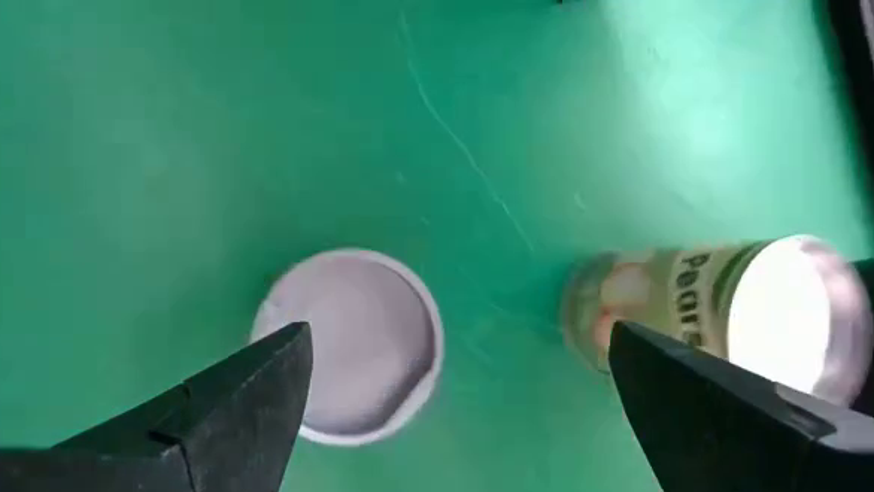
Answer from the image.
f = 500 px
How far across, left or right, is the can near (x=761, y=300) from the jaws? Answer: Right 10.5 cm.
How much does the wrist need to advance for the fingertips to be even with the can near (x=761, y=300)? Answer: 6.3 cm.
